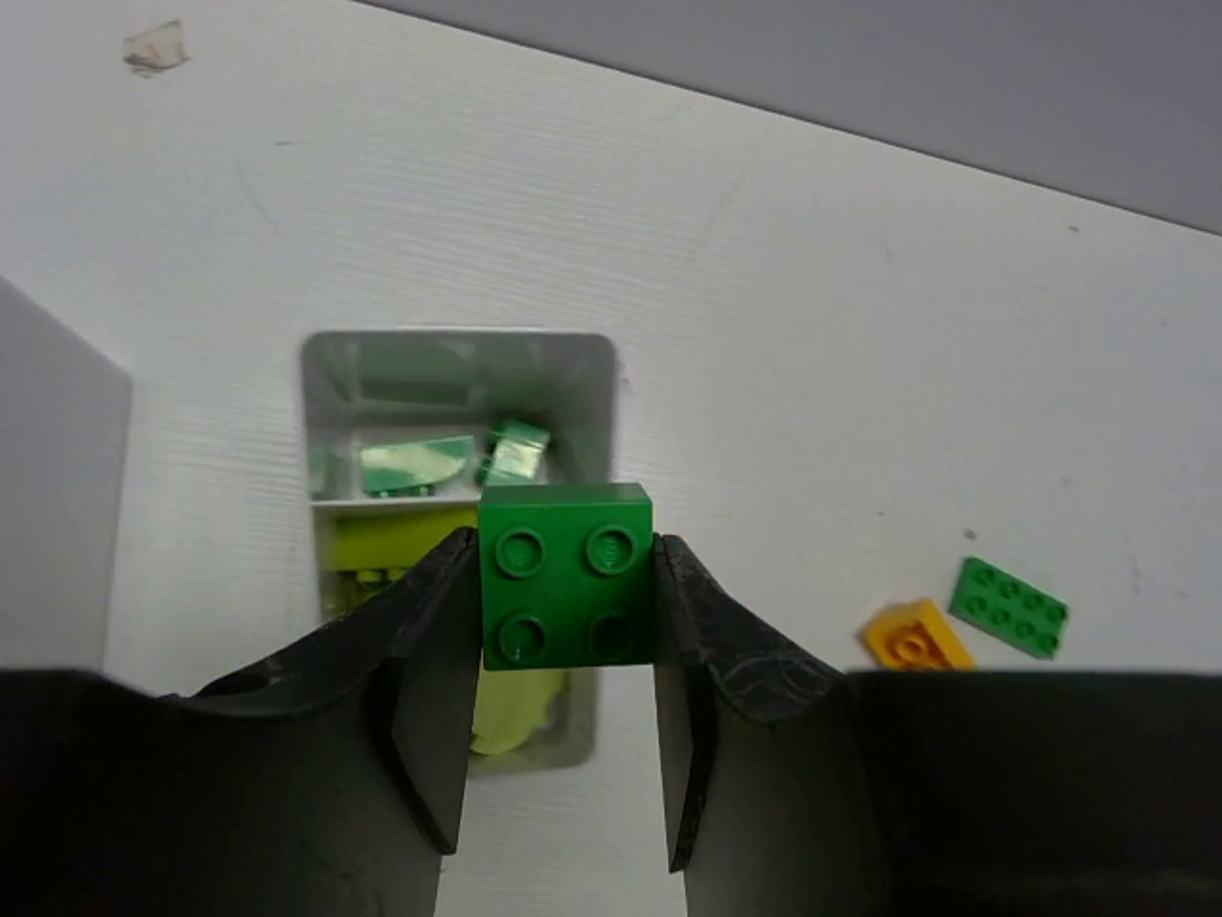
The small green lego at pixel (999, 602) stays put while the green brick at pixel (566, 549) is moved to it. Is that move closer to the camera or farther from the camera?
Farther
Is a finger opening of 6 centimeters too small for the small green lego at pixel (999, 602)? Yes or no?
No
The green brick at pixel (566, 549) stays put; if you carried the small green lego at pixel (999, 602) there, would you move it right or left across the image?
Left
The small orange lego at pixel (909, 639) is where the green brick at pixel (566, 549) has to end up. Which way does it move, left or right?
Right
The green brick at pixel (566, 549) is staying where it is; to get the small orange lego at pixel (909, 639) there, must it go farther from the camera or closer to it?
Closer
